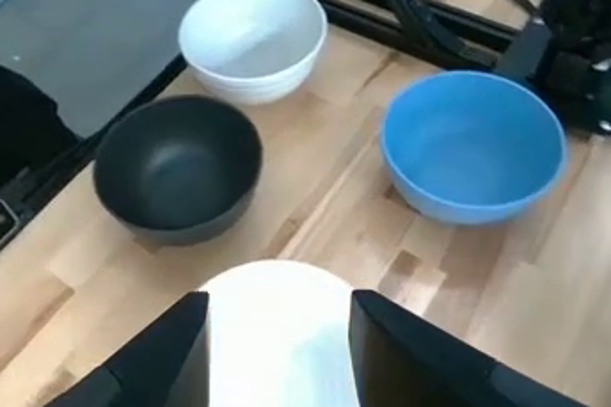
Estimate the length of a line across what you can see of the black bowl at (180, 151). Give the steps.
Physical span ≈ 14.7 cm
Edge pixels: (103, 141), (251, 194)
Span in the image = √((251 − 103)² + (194 − 141)²) = 157 px
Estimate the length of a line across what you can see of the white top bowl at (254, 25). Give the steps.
Physical span ≈ 14.9 cm
Edge pixels: (180, 41), (324, 41)
Span in the image = 324 − 180 = 144 px
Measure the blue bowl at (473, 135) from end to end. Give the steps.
Physical span ≈ 14.9 cm
Edge pixels: (382, 147), (565, 147)
Span in the image = 565 − 382 = 183 px
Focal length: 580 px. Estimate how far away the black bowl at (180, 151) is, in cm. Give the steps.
Depth = focal length × physical span / span in the image = 580 × 14.7 / 157 = 54.3 cm
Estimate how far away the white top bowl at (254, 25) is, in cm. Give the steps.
Depth = focal length × physical span / span in the image = 580 × 14.9 / 144 = 60.0 cm
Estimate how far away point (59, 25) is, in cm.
203.7
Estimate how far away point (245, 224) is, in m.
0.557
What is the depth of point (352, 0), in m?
0.713
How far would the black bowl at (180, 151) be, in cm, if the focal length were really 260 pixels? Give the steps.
Depth = focal length × physical span / span in the image = 260 × 14.7 / 157 = 24.3 cm
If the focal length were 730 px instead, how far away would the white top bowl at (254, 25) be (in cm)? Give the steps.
Depth = focal length × physical span / span in the image = 730 × 14.9 / 144 = 75.5 cm
